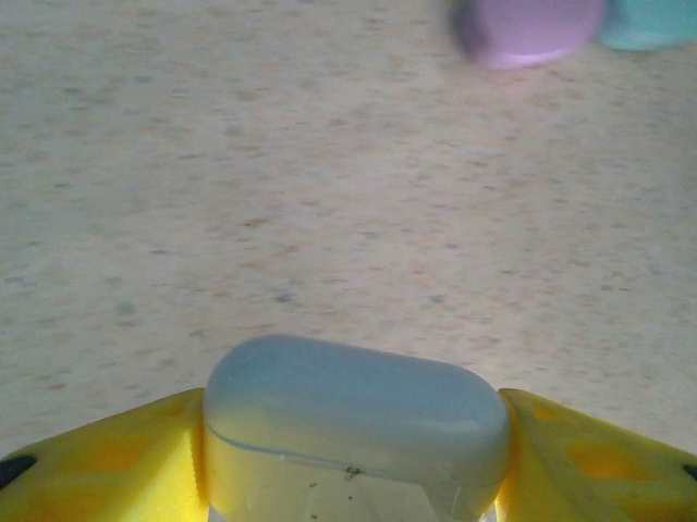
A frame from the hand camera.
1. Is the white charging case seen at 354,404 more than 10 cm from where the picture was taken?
nope
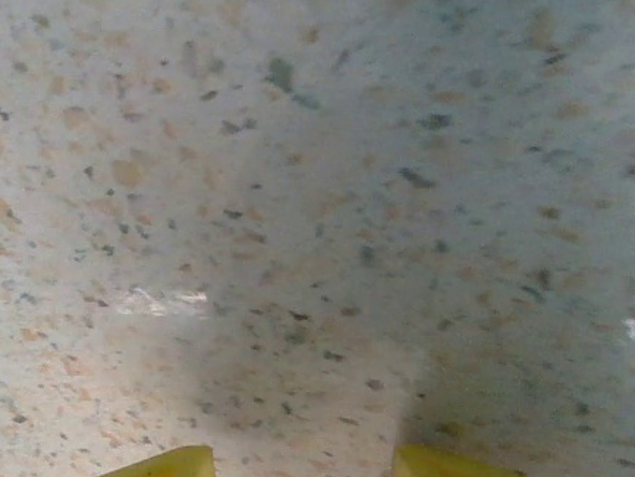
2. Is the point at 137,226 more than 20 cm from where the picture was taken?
nope
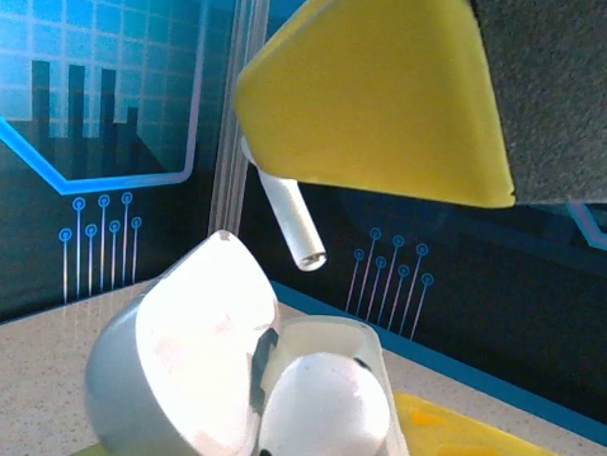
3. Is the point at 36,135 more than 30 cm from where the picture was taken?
yep
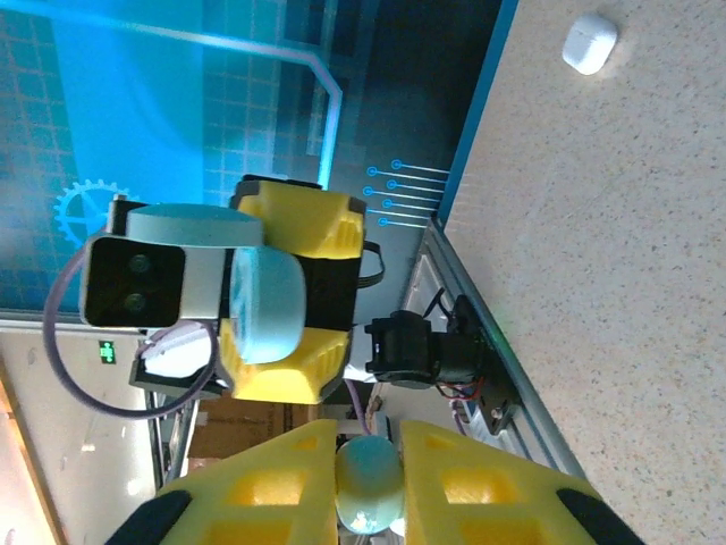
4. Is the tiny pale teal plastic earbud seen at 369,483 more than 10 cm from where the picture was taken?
nope
